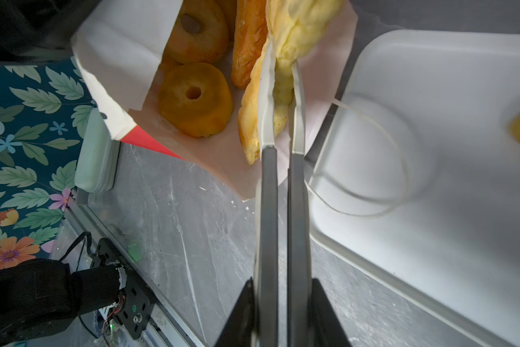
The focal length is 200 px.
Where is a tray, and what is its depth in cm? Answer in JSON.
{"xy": [448, 218], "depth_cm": 17.8}
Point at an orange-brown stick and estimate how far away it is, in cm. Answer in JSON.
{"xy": [247, 39], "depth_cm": 21.6}
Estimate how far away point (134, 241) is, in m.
0.383
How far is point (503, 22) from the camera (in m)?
0.181
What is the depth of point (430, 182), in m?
0.187
